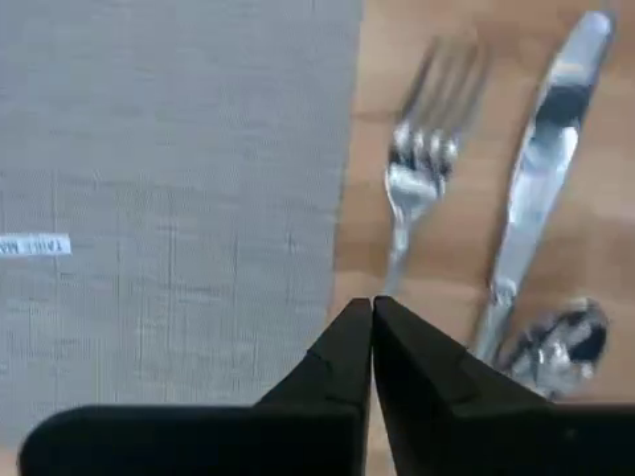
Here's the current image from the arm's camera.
what's the real distance the spoon at pixel x=558, y=337 to the fork at pixel x=425, y=164
(Unit: inches) 3.9
What depth would a depth sensor at the camera report for the fork at pixel x=425, y=164 (inches)? 7.2
Along the viewing direction, how far away is the knife at pixel x=539, y=172 (inches)? 7.0
Tell me the distance from the viewpoint to the spoon at pixel x=558, y=337. (Unit: inches) 7.5
4 in — is the spot at x=49, y=37 closer than that to the camera? True or false? false
